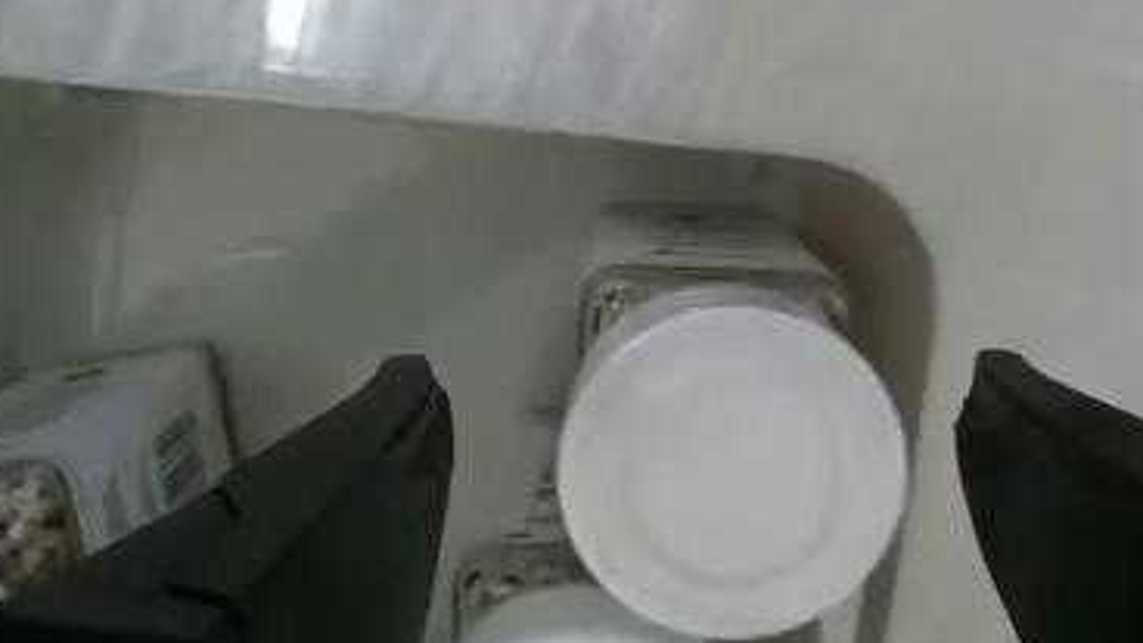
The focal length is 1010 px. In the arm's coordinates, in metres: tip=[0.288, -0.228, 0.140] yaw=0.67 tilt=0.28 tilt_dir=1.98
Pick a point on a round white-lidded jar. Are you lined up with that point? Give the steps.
Round white-lidded jar: pixel (734, 467)
Spot straight below the gripper: (676, 370)
Offset right in the image ≈ 0.007 m
Offset up in the image ≈ -0.013 m
Image right, in the arm's axes = (cos(yaw), sin(yaw)) = (cos(0.67), sin(0.67)) = (0.784, 0.621)
Image up, in the arm's axes = (-sin(yaw), cos(yaw)) = (-0.621, 0.784)
Move = offset right × image right + offset up × image up = 0.007 × (0.784, 0.621) + (-0.013) × (-0.621, 0.784) = (0.014, -0.006) m
Target = tip + move = (0.288, -0.228) + (0.014, -0.006) = (0.302, -0.234) m
Length of the move = √(0.014² + (-0.006)²) = 0.015 m
Lined up (within 0.02 m)? 0.015 < 0.02, so yes
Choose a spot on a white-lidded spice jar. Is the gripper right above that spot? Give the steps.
White-lidded spice jar: pixel (91, 445)
Spot straight below the gripper: (676, 370)
Offset right in the image ≈ -0.100 m
Offset up in the image ≈ -0.024 m
Image right, in the arm's axes = (cos(yaw), sin(yaw)) = (cos(0.67), sin(0.67)) = (0.784, 0.621)
Image up, in the arm's axes = (-sin(yaw), cos(yaw)) = (-0.621, 0.784)
Move = offset right × image right + offset up × image up = -0.100 × (0.784, 0.621) + (-0.024) × (-0.621, 0.784) = (-0.063, -0.081) m
Target = tip + move = (0.288, -0.228) + (-0.063, -0.081) = (0.225, -0.309) m
Length of the move = √((-0.063)² + (-0.081)²) = 0.103 m
Lined up (within 0.02 m)? 0.103 ≥ 0.02, so no
